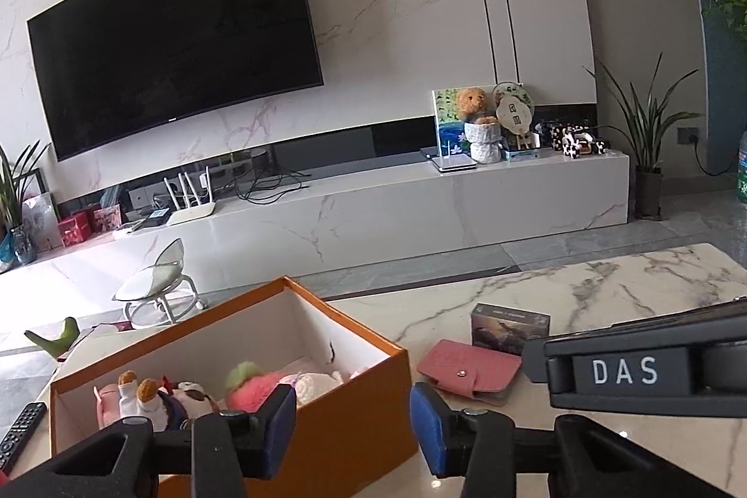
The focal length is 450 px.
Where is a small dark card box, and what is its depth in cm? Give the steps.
Pixel: (511, 328)
Edge pixels: (504, 352), (512, 308)
Span in pixels = sqrt((512 - 504)^2 + (352 - 308)^2) = 45 px
True span: about 4.9 cm
Distance = focal length * true span / span in pixels = 450 * 4.9 / 45 = 49.0 cm
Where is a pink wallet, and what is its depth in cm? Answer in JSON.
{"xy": [470, 370], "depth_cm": 44.2}
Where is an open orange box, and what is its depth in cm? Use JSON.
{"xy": [348, 426], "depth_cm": 32.6}
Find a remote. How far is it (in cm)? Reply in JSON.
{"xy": [18, 432], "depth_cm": 45.8}
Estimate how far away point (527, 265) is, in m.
1.511
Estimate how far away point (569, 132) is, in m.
1.598
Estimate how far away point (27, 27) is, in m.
1.267
